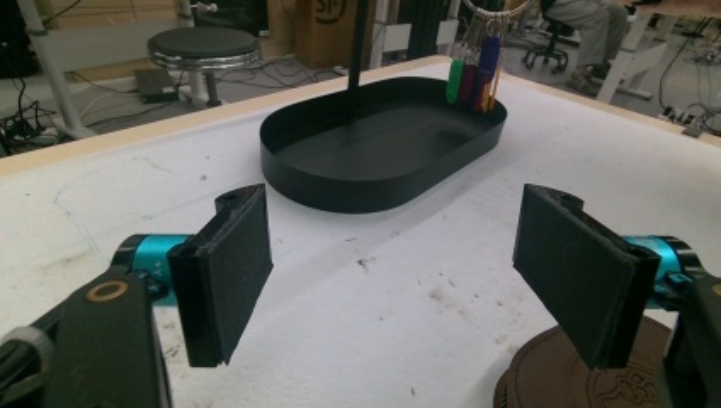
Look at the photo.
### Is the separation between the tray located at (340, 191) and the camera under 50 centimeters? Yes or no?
yes

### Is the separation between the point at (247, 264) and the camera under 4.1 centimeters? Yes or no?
no

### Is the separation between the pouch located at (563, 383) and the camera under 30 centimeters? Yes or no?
yes

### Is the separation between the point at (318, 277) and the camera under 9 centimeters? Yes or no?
no

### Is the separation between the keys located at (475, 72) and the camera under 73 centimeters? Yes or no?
yes

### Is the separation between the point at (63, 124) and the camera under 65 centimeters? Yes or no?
no

